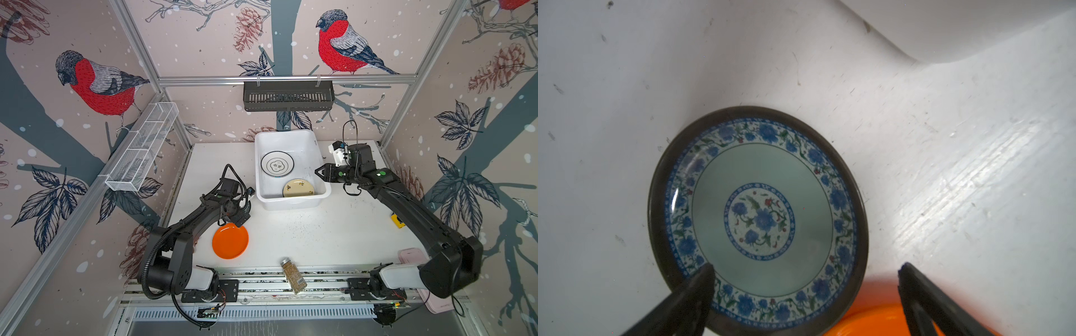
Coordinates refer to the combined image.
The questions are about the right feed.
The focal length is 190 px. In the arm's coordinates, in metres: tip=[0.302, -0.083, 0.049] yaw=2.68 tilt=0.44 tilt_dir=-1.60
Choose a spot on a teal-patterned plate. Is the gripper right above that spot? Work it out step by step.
Teal-patterned plate: at (757, 221)
Where the gripper would land: (814, 239)
Gap right in the picture ≈ -0.041 m
Gap up in the picture ≈ 0.010 m
Picture right, in the arm's axes = (cos(yaw), sin(yaw)) = (cos(2.68), sin(2.68)) = (-0.895, 0.445)
Picture up, in the arm's axes = (-sin(yaw), cos(yaw)) = (-0.445, -0.895)
Move = gap right · picture right + gap up · picture up = -0.041 · (-0.895, 0.445) + 0.010 · (-0.445, -0.895) = (0.032, -0.027) m
Goal = tip + move = (0.302, -0.083) + (0.032, -0.027) = (0.334, -0.110) m
Length of the move = √(0.032² + (-0.027)²) = 0.042 m
Lined up (within 0.02 m)? 0.042 ≥ 0.02, so no
